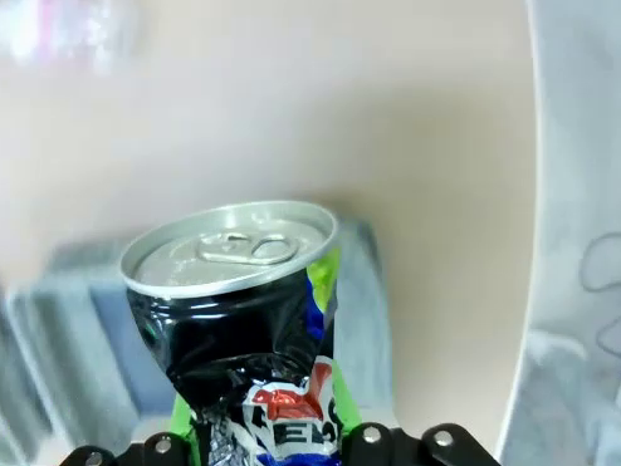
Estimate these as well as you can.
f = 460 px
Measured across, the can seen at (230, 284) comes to 5.4 cm.
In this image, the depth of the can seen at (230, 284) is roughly 10.8 cm.
